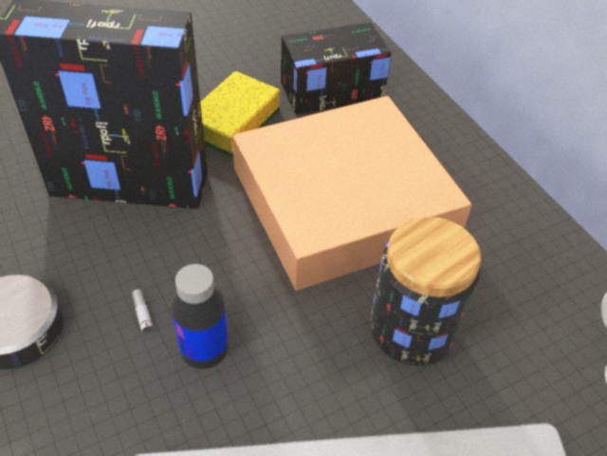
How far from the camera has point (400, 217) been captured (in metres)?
0.681

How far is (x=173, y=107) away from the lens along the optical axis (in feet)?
2.106

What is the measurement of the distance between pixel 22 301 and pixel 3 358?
5.3 cm

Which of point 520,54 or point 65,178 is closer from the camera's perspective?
point 65,178

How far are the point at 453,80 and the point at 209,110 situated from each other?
0.657 m

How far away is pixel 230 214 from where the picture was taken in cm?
74.5

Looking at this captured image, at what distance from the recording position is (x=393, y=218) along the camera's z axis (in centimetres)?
68.0

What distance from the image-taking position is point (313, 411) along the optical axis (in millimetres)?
600

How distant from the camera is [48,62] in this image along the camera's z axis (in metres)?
0.615

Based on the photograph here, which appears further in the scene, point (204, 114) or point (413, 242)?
point (204, 114)

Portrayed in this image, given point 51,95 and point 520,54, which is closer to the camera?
point 51,95

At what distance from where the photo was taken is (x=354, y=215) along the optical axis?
680 millimetres

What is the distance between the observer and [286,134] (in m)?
0.754

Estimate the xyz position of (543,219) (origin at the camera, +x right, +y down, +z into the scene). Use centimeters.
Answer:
(26.2, -0.9, 75.4)

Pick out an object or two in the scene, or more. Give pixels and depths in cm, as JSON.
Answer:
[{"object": "sponge", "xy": [237, 110], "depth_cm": 80.7}, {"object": "box", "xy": [341, 187], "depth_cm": 70.4}, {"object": "battery", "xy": [141, 311], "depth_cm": 64.9}, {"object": "bottle", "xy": [199, 317], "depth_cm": 56.5}]

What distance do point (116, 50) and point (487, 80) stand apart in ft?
2.617

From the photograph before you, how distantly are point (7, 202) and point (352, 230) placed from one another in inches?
14.80

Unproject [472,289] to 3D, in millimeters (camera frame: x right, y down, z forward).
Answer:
(138, 50, 563)
